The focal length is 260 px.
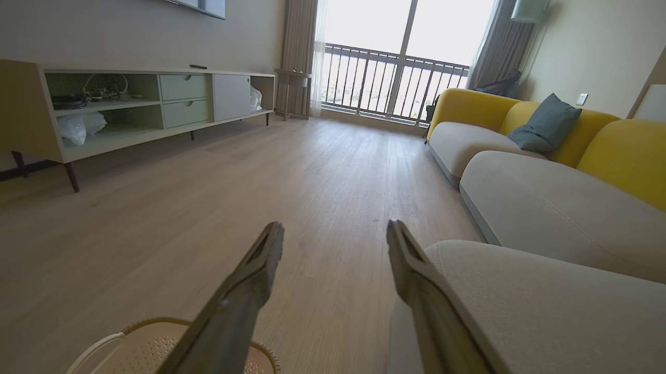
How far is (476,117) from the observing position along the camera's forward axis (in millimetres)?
2431

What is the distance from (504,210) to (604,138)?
83.0 cm

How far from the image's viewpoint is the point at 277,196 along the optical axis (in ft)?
4.30

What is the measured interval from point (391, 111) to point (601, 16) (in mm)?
2177

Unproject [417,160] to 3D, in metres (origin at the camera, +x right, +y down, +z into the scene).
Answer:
(0.751, -0.236, 2.284)

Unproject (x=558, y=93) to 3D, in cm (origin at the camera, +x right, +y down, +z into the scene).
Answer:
(193.4, -80.5, 214.3)

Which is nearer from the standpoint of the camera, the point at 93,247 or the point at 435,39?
the point at 93,247

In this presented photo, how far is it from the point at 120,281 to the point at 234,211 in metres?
0.48

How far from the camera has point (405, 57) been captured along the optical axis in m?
3.36

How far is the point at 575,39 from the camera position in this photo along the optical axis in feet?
6.79

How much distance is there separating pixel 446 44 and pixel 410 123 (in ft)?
3.43

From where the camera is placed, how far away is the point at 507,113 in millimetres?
2320

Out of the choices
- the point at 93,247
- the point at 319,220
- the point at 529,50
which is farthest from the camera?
the point at 529,50

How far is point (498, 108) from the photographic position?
92.19 inches

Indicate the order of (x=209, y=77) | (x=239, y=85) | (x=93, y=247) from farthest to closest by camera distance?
(x=239, y=85) → (x=209, y=77) → (x=93, y=247)

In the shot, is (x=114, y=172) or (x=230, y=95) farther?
(x=230, y=95)

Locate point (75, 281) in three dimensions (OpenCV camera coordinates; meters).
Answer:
(-0.715, 0.262, 0.691)

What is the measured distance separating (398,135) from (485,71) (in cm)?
128.1

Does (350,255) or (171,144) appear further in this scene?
(171,144)

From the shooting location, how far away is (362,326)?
2.301 ft

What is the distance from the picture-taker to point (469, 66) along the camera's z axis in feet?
10.50

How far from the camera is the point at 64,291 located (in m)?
0.66

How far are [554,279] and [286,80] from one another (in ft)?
10.55
